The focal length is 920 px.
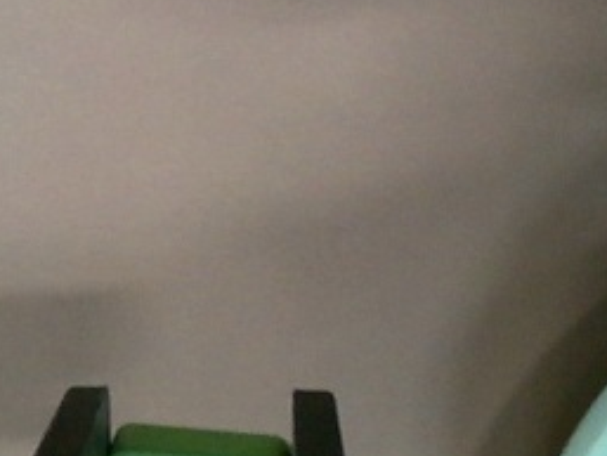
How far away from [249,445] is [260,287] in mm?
61

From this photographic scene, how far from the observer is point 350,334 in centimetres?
23.2

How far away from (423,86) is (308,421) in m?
0.090

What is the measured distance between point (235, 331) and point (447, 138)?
0.069 metres

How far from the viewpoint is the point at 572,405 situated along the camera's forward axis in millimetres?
255

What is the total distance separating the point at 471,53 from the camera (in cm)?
21.0

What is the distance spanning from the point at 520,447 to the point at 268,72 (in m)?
0.127

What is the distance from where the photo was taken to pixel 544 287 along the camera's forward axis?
0.238 m

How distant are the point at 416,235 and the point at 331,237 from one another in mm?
21

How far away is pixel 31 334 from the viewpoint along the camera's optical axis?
21.4 cm

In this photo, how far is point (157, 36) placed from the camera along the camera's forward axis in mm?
193

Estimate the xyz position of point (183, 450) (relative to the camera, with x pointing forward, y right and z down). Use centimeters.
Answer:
(16.2, -2.1, 3.8)

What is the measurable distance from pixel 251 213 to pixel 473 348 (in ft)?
0.230

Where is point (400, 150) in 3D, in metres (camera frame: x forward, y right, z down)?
(0.215, 0.022, -0.019)

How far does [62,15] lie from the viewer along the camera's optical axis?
0.187 m

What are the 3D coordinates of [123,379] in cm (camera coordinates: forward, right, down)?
(22.4, -4.3, 3.6)

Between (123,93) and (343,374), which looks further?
(343,374)

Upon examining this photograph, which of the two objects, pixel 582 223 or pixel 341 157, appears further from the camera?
pixel 582 223

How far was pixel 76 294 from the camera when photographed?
21.2cm

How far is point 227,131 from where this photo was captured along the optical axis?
0.672ft
